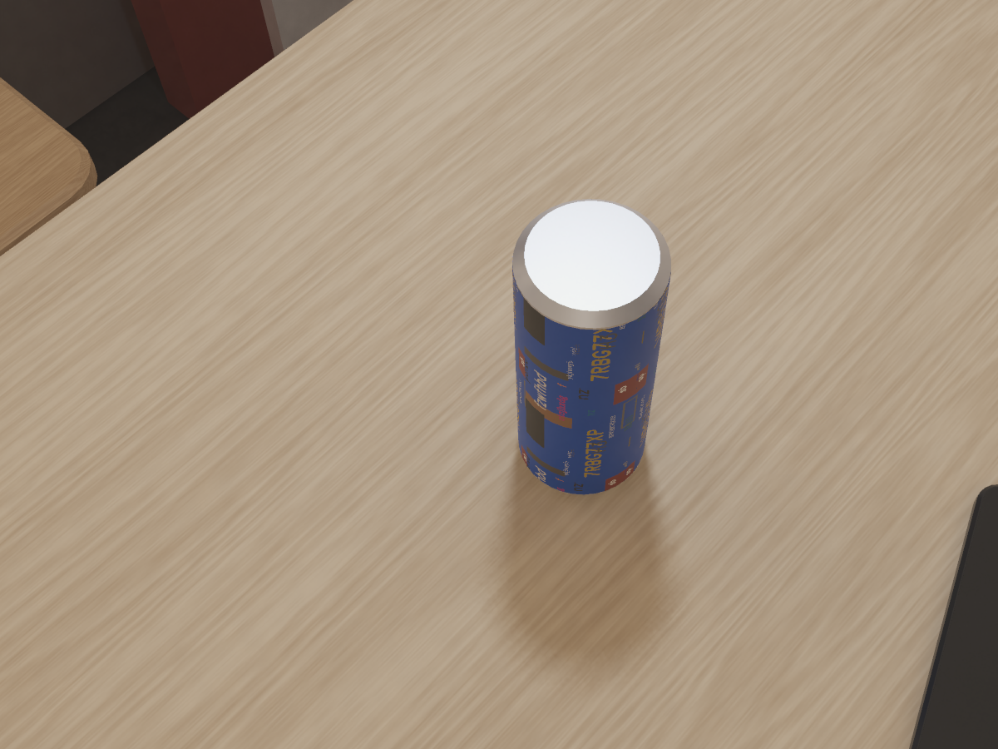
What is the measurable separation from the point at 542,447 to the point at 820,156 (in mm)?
225

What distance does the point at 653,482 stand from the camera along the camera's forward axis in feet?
1.708

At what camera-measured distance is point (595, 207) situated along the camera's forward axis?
1.397 ft

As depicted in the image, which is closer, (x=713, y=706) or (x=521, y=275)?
(x=521, y=275)

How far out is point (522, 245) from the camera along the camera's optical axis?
16.53 inches

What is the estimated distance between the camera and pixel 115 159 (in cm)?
162.5

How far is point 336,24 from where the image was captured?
66.2 cm

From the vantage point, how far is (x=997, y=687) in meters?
0.464

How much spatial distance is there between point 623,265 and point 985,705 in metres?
0.215

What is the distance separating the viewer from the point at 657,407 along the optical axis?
53.9 centimetres

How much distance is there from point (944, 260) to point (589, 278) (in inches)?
9.40

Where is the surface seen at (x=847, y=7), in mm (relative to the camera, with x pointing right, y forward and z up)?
(183, 657, 192)

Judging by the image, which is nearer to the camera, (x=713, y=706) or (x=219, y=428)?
(x=713, y=706)

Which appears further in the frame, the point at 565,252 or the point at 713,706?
the point at 713,706

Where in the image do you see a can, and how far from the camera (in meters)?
[587, 341], 0.413 meters

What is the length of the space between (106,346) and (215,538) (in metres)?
0.112

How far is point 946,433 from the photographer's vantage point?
1.733ft

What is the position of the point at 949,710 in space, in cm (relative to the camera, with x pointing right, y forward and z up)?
(16.5, 46.1, -12.3)
